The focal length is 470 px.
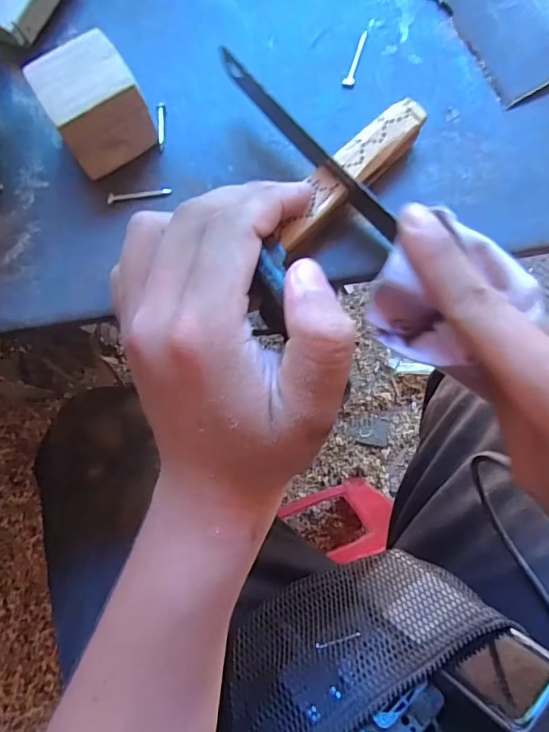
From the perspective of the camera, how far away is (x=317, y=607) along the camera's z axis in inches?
12.82

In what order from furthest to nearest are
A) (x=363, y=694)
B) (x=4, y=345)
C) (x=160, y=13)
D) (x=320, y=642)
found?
1. (x=4, y=345)
2. (x=320, y=642)
3. (x=363, y=694)
4. (x=160, y=13)

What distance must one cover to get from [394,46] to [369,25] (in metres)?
0.018

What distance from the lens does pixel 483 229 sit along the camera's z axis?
209 mm

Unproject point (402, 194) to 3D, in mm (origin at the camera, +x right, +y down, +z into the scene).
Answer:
(58, -79, 214)

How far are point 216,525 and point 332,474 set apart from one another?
73.3cm

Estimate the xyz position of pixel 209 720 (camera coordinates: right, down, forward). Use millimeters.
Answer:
(-32, 178, 235)

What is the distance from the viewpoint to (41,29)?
0.796 feet

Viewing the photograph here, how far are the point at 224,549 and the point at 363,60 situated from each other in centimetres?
23.7

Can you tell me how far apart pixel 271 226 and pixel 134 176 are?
0.092 meters

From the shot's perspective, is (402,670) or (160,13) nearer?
(160,13)

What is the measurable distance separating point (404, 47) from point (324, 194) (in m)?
0.097

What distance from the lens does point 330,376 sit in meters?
0.152

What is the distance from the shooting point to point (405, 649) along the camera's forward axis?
0.287 m

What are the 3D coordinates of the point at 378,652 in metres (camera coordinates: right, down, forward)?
(0.064, 0.177, 0.289)

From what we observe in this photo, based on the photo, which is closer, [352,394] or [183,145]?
[183,145]

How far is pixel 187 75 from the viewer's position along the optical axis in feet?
0.770

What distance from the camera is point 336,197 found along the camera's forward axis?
7.90 inches

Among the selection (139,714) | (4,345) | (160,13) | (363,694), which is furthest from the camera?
(4,345)

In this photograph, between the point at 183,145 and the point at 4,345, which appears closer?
the point at 183,145

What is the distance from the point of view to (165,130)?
23.0cm

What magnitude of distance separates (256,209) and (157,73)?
12.2cm

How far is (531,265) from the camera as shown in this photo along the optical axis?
976mm
